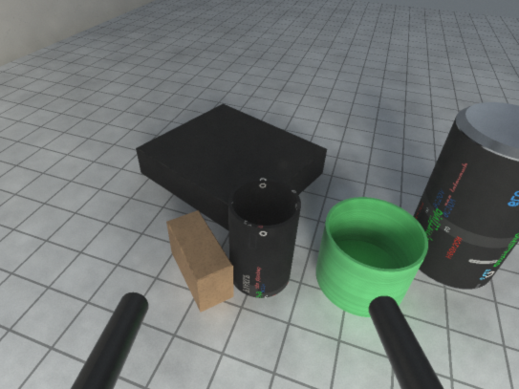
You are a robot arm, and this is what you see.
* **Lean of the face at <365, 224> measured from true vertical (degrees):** 0°
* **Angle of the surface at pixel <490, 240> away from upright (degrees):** 0°
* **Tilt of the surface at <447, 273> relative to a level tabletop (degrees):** 90°
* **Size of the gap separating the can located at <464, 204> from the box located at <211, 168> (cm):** 9.7 centimetres
